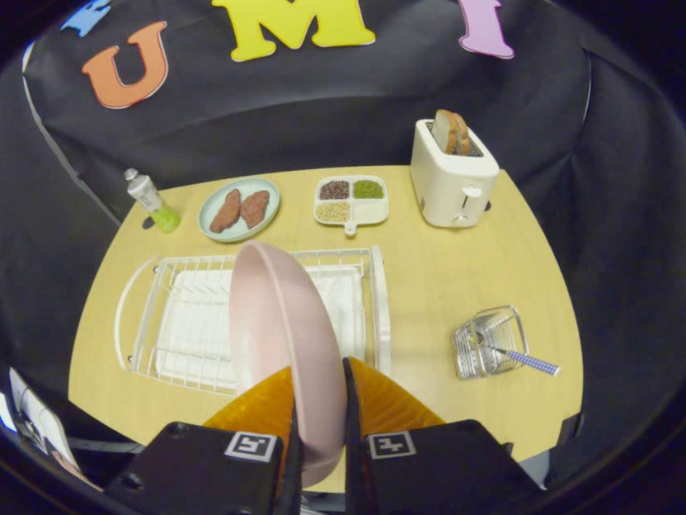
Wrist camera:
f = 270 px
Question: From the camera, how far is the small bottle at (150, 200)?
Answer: Approximately 47 centimetres.

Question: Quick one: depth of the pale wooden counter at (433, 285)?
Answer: The depth is 46 centimetres.

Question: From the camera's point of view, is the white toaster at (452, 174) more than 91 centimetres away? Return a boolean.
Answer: False

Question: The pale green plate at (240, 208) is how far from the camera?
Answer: It's about 60 centimetres away.

